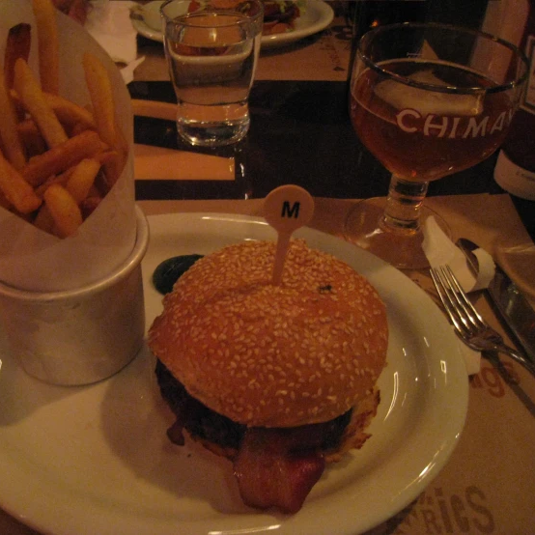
is the white plastic pick over 3.9cm wide
Options: No | Yes
No
Compute the depth of the white plastic pick in camera coordinates.
Options: 9.3cm | 20.9cm | 31.4cm | 14.0cm
31.4cm
